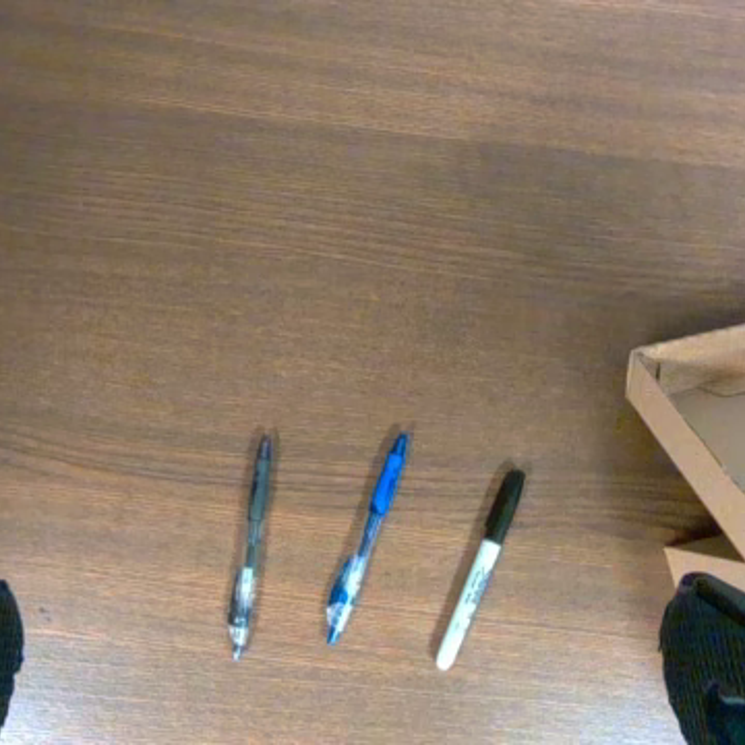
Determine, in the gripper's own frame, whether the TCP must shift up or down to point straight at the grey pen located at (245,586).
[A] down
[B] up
A
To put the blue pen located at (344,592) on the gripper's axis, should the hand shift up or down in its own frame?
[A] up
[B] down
B
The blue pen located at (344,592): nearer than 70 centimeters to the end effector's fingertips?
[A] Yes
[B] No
A
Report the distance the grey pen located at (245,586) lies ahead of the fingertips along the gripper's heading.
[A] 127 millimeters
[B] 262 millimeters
B
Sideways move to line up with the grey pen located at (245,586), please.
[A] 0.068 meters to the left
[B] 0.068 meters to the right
A
